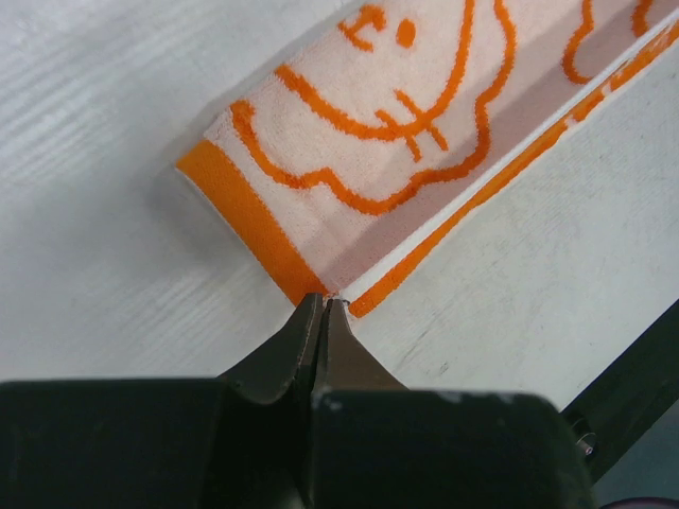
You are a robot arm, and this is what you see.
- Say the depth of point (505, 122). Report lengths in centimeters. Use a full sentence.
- Point (505, 122) has a depth from the camera of 20.6 cm.
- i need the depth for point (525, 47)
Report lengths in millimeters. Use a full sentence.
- Looking through the camera, point (525, 47) is about 206 mm away.
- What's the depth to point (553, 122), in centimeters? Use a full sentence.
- From where the picture was taken, point (553, 122) is about 21.3 cm away.
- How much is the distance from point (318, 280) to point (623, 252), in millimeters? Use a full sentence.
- The 3D distance between point (318, 280) and point (623, 252) comes to 246 mm.
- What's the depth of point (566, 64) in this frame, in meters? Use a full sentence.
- The distance from the camera to point (566, 64) is 0.213 m.
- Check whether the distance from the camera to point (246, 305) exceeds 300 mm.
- No
